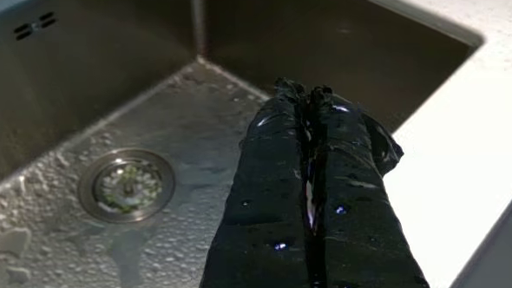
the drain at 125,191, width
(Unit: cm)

About 11.3 centimetres

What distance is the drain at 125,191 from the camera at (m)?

About 0.675 metres

